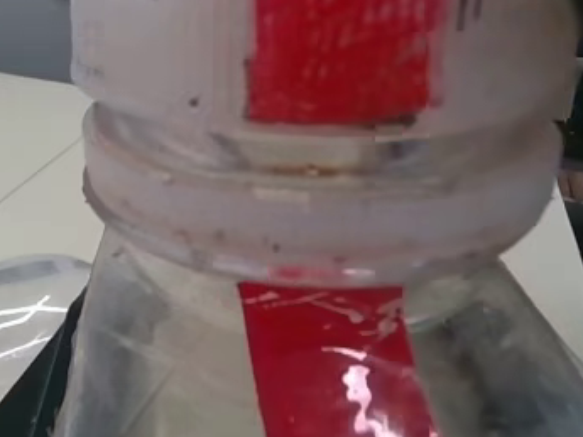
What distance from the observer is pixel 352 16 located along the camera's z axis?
0.199 ft

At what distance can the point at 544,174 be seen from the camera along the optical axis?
7.3 centimetres

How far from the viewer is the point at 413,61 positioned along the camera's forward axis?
0.063 m

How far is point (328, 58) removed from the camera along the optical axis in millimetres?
62
